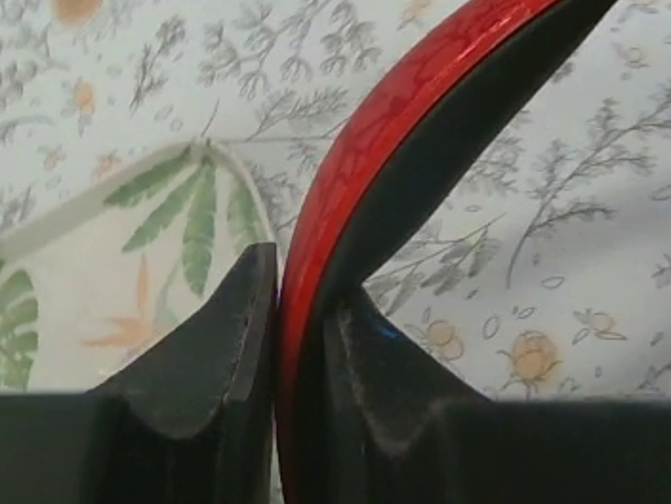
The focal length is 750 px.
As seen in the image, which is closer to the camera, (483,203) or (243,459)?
(243,459)

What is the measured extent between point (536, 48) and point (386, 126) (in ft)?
0.083

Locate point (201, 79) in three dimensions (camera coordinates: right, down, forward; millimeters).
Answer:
(-70, -90, 383)

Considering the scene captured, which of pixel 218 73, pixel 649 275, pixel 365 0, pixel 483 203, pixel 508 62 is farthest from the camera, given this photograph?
pixel 218 73

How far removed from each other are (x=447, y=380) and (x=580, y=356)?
230 mm

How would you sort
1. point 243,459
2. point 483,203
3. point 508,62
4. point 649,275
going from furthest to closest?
point 483,203
point 649,275
point 508,62
point 243,459

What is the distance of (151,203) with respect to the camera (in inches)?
14.97

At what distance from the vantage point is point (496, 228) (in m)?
0.318

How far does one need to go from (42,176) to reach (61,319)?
0.279 feet

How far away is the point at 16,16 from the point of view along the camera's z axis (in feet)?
1.449

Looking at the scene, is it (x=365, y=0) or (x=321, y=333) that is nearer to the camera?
(x=321, y=333)

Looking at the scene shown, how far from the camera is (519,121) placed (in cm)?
31.9

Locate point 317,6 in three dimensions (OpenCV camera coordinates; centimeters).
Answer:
(-0.9, -12.1, 36.2)

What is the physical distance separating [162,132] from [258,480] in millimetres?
310

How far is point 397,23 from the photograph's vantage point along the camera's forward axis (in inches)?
13.57

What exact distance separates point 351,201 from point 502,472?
0.076 meters

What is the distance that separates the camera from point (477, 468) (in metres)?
0.034

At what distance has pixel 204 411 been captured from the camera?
0.073m

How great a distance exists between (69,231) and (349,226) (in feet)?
1.060

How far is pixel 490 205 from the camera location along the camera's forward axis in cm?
31.9

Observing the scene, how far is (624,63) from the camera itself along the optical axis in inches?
12.00

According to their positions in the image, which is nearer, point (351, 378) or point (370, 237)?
point (351, 378)

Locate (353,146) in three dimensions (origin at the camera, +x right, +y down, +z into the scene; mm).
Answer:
(3, -16, 111)
